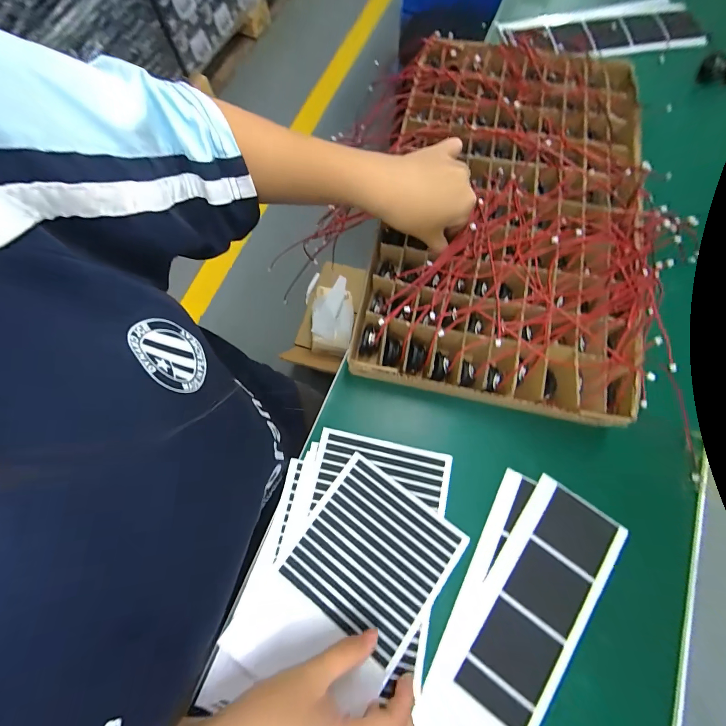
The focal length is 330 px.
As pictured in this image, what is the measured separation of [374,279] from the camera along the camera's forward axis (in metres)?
0.330

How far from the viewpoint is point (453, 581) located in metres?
0.282

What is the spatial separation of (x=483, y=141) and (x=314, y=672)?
517 mm

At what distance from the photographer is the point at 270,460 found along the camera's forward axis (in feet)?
0.907

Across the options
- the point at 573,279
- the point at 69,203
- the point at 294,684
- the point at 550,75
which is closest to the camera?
the point at 69,203

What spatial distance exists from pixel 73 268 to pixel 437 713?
0.379 metres

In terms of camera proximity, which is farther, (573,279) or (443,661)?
(573,279)

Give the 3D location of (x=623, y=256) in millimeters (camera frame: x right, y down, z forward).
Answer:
(244, -100, 314)

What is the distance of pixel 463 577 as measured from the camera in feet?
0.924

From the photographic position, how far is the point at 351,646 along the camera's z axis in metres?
0.240

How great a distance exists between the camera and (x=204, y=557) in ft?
0.758

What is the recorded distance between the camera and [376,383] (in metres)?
0.347

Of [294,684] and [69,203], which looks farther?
[294,684]

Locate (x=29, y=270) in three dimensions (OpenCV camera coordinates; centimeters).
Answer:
(-13.8, -3.8, 13.9)

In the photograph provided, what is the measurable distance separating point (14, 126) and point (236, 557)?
0.904ft

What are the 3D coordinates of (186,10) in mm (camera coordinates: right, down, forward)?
(-637, -1275, 1210)

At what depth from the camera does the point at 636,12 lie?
0.500 m

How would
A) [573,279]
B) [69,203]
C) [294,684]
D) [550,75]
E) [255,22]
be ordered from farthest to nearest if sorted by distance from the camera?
1. [255,22]
2. [550,75]
3. [573,279]
4. [294,684]
5. [69,203]

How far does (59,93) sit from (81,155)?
0.028 meters

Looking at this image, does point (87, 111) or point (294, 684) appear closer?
point (87, 111)

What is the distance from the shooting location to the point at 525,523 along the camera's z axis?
0.965ft

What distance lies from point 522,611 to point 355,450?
18.9cm

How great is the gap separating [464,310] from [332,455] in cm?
18.3
